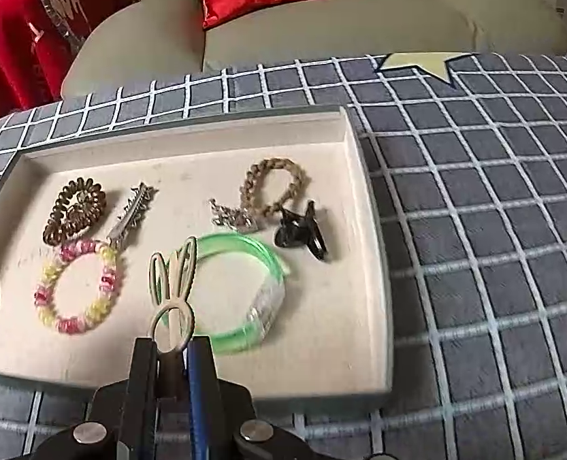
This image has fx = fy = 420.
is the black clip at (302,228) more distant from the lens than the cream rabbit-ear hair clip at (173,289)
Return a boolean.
True
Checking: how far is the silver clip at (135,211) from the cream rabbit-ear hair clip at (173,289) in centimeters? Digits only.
16.4
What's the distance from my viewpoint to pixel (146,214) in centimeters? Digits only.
29.2
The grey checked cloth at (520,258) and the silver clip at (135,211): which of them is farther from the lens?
silver clip
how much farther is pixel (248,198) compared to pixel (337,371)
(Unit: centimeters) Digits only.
7.4
